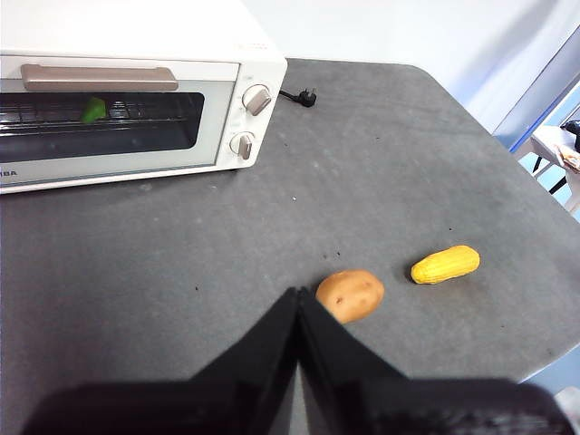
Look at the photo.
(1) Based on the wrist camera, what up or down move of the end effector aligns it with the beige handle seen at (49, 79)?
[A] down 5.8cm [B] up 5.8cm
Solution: B
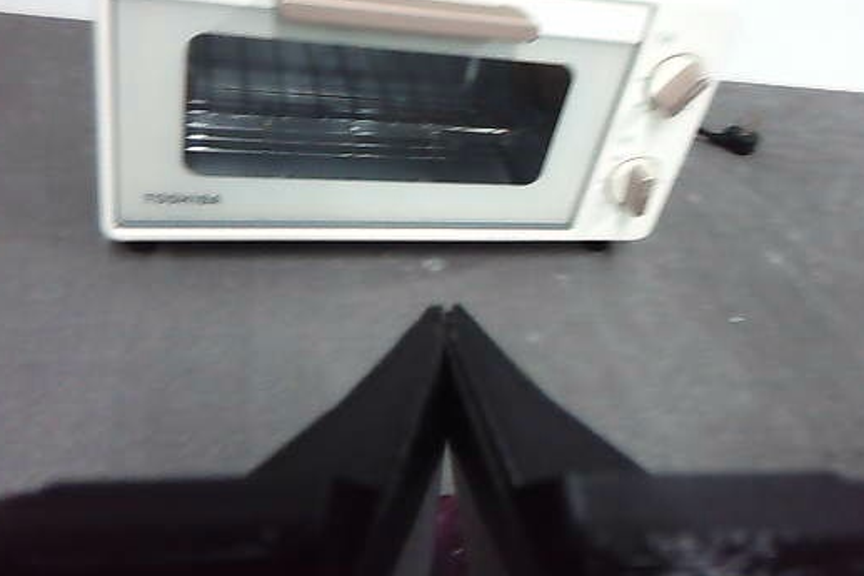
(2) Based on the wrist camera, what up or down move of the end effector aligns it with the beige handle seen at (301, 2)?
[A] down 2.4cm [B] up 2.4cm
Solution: B
